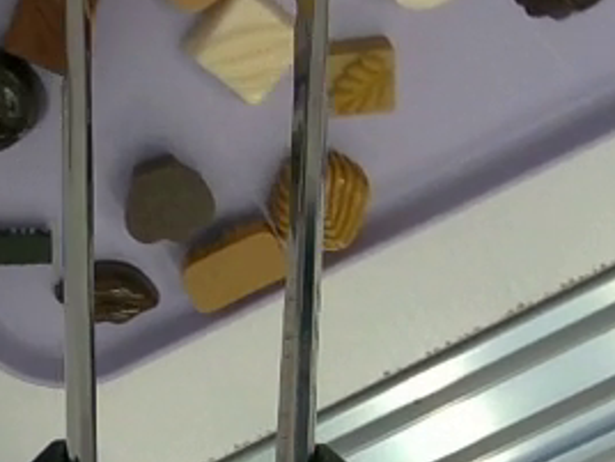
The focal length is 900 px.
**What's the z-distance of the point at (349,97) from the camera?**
267 millimeters

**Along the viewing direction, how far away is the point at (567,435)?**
348 millimeters

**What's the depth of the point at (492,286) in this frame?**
318 millimeters

